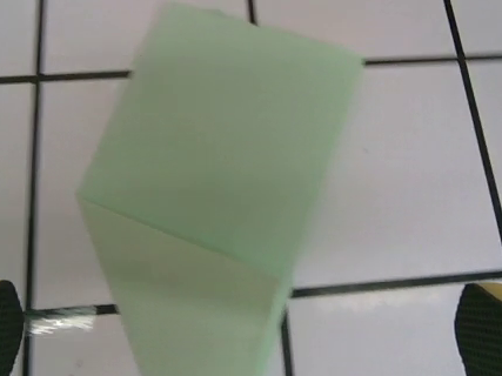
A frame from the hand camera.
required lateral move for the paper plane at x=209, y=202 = Left.
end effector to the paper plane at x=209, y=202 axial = 94 mm.
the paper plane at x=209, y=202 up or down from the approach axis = Down.
